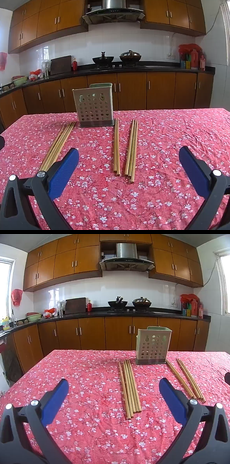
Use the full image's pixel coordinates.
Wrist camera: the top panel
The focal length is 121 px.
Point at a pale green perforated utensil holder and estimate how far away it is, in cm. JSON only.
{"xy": [94, 110], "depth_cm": 40.4}
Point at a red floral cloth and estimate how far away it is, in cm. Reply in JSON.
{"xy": [188, 134], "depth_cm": 36.5}
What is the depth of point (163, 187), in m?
0.200
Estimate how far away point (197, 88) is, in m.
1.613
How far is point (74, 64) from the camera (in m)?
1.746
